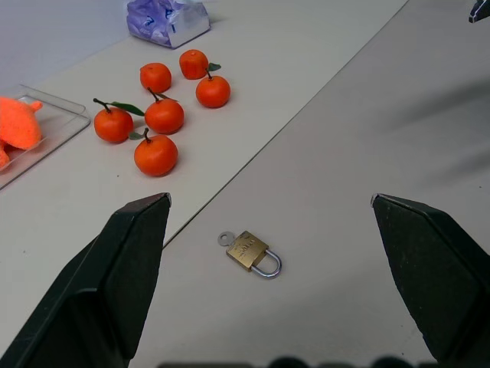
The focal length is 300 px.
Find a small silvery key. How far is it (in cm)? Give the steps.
Location: (247, 249)
Endpoints: (241, 265), (259, 240)
Span in pixels = √((259 − 241)² + (265 − 240)²) = 31 px
True span ≈ 2.3 cm
Depth = focal length × true span ÷ span in pixels = 300 × 2.3 ÷ 31 = 22.3 cm
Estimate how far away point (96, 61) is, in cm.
47.9
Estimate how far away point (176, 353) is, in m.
0.181
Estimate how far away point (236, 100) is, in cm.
36.6
